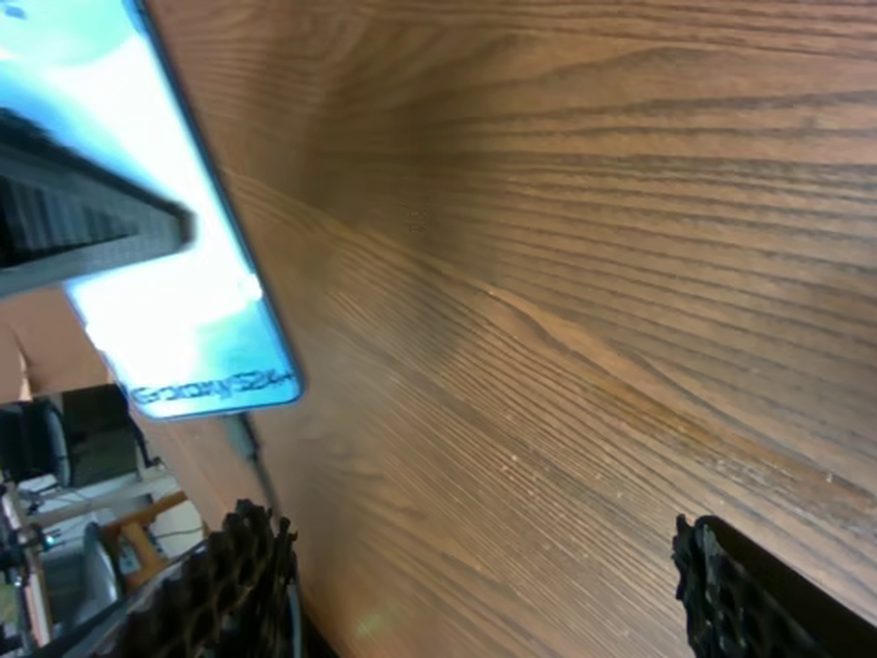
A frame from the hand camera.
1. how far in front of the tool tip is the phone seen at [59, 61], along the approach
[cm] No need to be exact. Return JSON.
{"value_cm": 12}
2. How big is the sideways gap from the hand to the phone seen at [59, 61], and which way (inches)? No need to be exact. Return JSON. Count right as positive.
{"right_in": -5}
